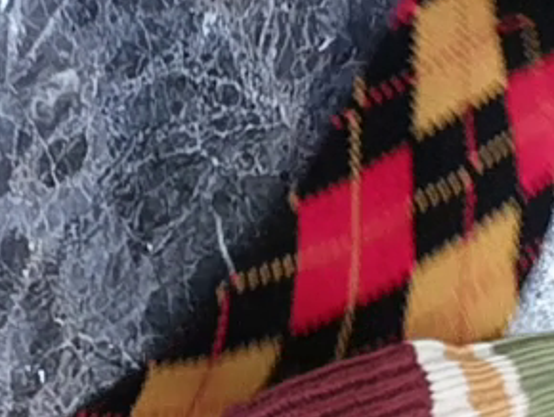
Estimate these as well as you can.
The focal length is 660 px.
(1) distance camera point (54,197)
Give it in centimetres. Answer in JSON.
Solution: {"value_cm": 19.8}
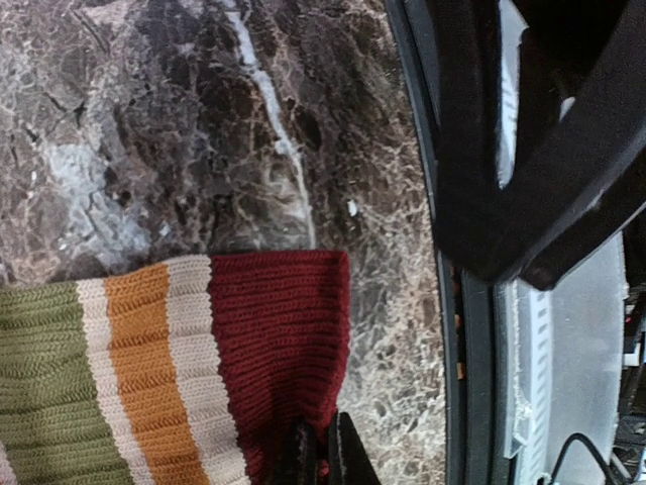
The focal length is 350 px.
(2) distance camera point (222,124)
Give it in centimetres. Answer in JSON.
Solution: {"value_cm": 9.8}
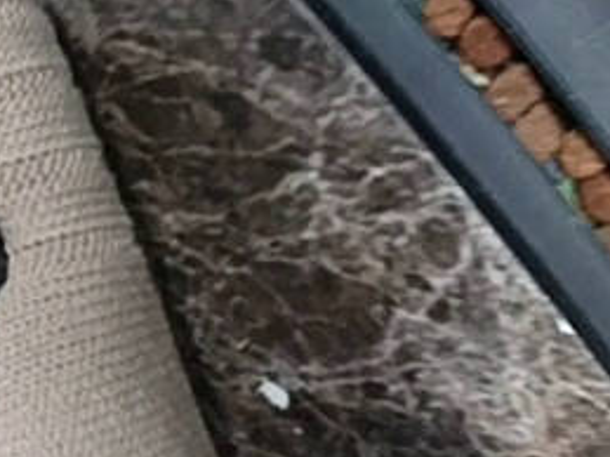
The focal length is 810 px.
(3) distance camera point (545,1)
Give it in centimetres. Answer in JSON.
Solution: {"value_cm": 10.6}
